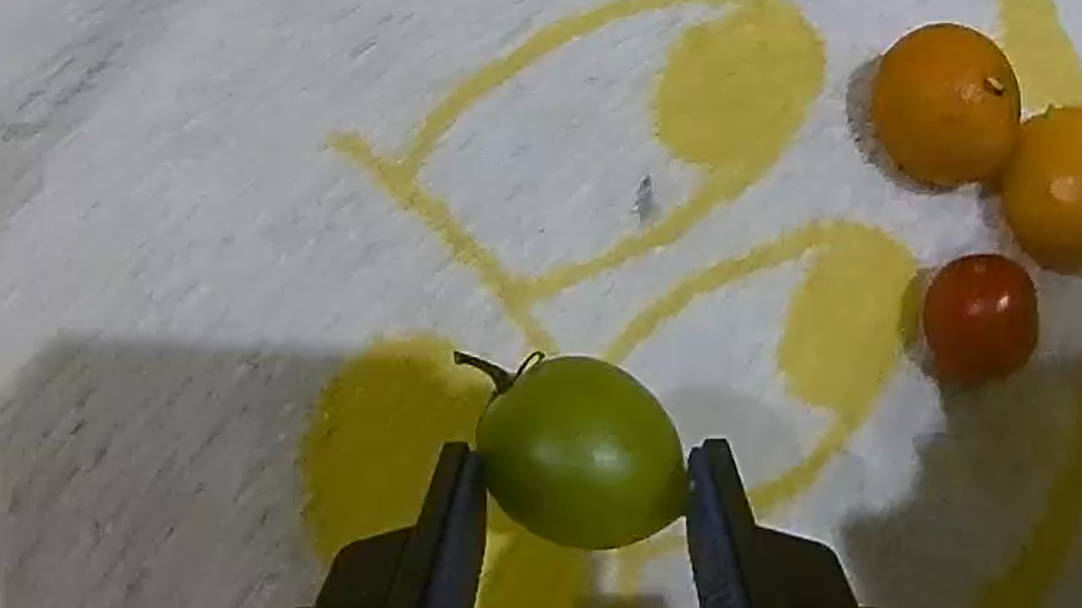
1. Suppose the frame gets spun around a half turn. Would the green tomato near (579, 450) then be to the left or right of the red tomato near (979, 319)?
right
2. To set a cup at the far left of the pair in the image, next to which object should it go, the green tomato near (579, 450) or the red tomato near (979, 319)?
the green tomato
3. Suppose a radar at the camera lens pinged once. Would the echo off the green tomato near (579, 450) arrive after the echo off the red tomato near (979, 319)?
no
